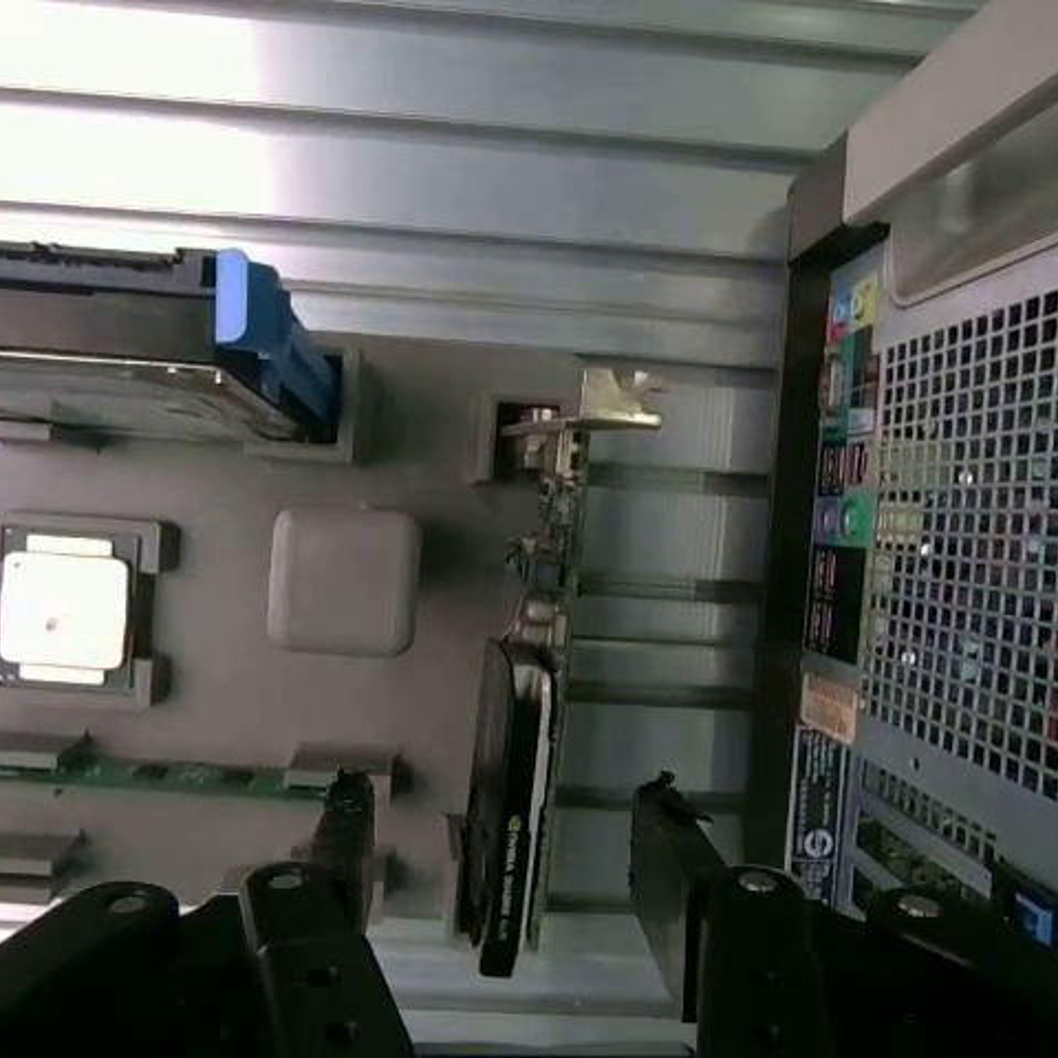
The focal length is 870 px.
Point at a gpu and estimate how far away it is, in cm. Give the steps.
Position in the image: (512, 772)
Edges: (489, 977), (525, 642)
Size in the image = sqrt((525 - 489)^2 + (977 - 642)^2) = 337 px
True size: about 9.5 cm
Depth = focal length * true size / size in the image = 870 * 9.5 / 337 = 24.5 cm
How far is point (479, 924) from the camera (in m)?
0.254
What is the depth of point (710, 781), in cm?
32.2
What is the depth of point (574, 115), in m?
0.311
